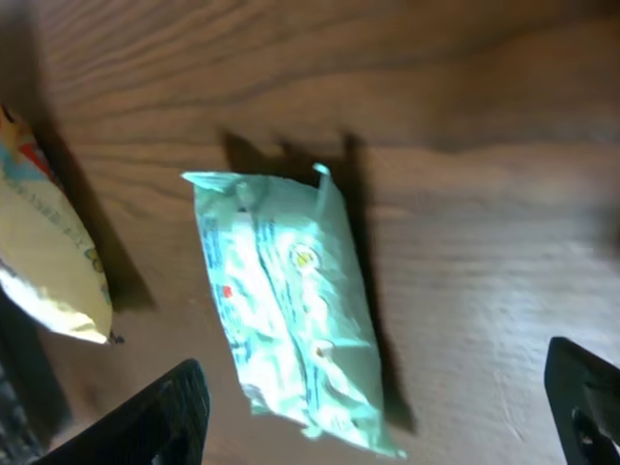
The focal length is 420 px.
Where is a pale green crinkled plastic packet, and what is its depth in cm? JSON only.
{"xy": [275, 231], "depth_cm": 14.5}
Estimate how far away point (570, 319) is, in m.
0.121
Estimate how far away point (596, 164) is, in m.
0.104
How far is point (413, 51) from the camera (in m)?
0.121
